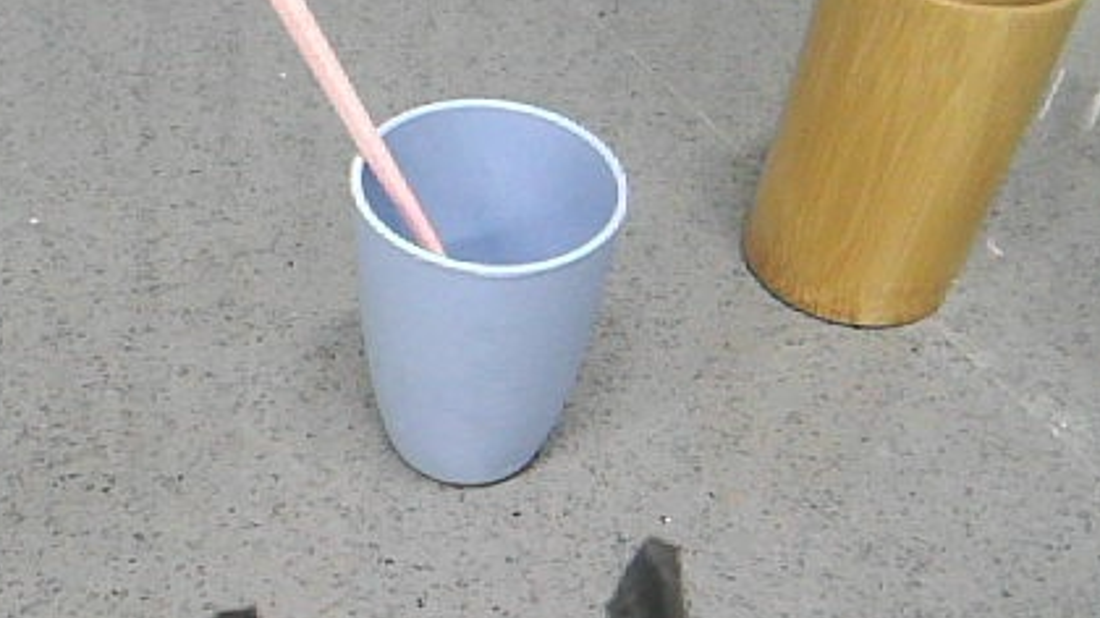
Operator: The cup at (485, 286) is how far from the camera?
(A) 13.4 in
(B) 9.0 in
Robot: A
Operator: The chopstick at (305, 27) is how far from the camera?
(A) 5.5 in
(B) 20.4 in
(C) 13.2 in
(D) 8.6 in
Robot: C
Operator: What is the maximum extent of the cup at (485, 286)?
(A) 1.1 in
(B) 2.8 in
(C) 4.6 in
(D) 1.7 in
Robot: C
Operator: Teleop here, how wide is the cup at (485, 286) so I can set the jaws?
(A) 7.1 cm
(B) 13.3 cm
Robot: A
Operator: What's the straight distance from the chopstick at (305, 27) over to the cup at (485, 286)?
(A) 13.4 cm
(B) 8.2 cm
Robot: B
